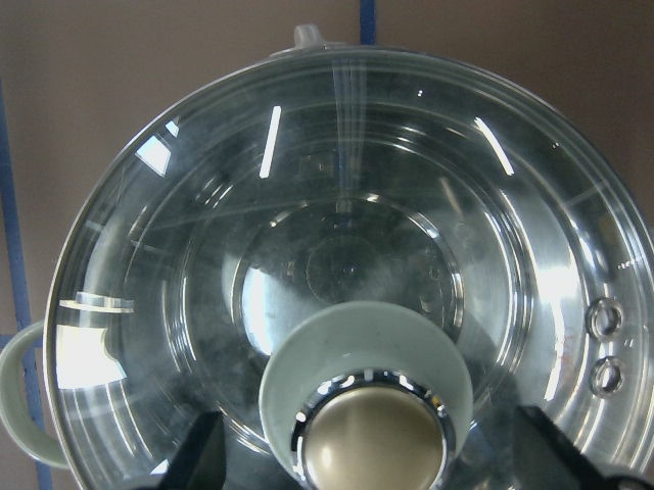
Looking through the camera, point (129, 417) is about 21.1cm away.
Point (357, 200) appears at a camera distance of 27.2cm.
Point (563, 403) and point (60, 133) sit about 33.2cm from each other.
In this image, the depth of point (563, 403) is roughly 22.3cm.
